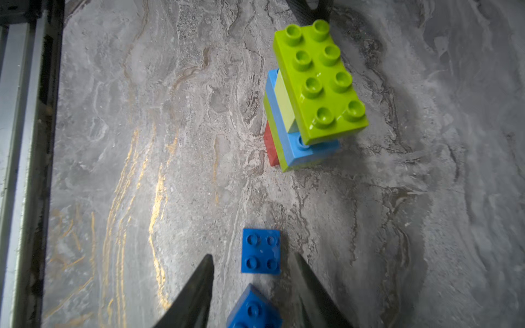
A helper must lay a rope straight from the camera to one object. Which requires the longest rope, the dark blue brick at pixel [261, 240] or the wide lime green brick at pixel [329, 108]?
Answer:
the dark blue brick
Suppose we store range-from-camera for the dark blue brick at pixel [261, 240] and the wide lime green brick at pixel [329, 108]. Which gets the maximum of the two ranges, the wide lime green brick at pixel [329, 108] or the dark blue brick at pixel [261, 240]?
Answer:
the dark blue brick
